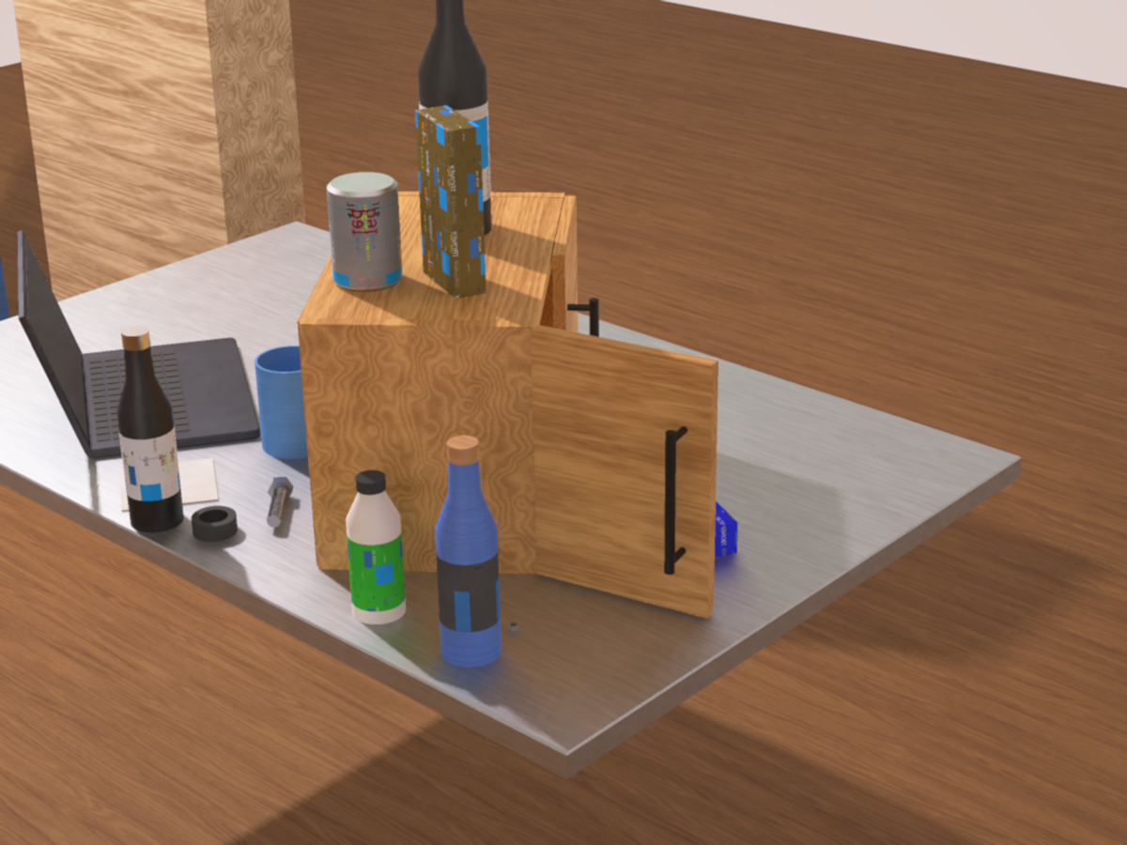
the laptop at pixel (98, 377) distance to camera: 8.3 feet
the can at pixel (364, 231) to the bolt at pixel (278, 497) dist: 1.2 feet
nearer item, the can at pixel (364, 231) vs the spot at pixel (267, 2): the can at pixel (364, 231)
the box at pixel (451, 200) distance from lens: 6.5 feet
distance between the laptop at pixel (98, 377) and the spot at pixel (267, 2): 2.9 feet
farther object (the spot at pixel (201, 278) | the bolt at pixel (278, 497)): the spot at pixel (201, 278)
